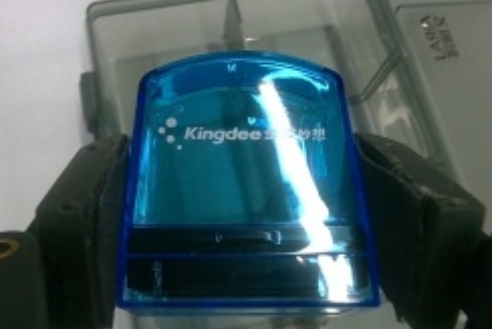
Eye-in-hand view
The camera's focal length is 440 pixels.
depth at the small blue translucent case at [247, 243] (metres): 0.086
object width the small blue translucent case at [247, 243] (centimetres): 4.8
